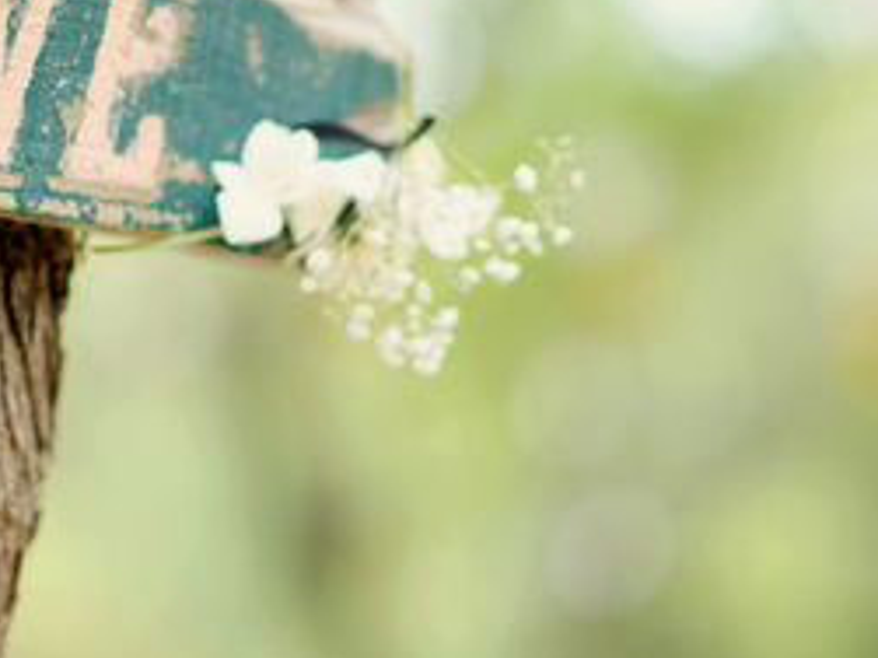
What's the actual width across the baby's breath sprig, in cm? A rough figure will do.
7 cm
The small white flower at <288, 187> — real length, in cm? A rough figure will do.
5 cm
I'd like the distance from the camera to the baby's breath sprig. (in cm) A rough figure will do.
81 cm
Tell me the distance from the viewpoint to the small white flower at <288, 187>. (in cm) A rough figure will do.
76 cm
